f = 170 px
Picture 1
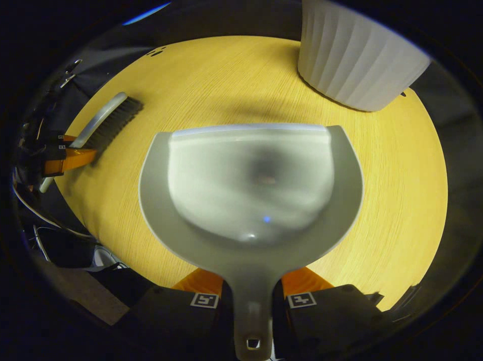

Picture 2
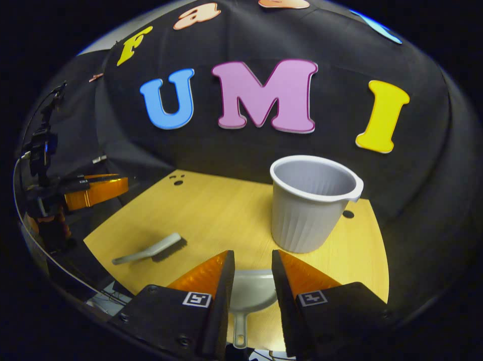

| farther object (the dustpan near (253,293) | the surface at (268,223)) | the surface at (268,223) |
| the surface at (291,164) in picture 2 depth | 40.8cm |
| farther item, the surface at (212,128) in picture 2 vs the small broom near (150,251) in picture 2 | the surface at (212,128) in picture 2 |
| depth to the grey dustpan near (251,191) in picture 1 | 15.7cm |
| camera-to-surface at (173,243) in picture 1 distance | 11.5cm |
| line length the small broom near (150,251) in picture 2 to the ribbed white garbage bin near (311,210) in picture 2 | 41.9cm |
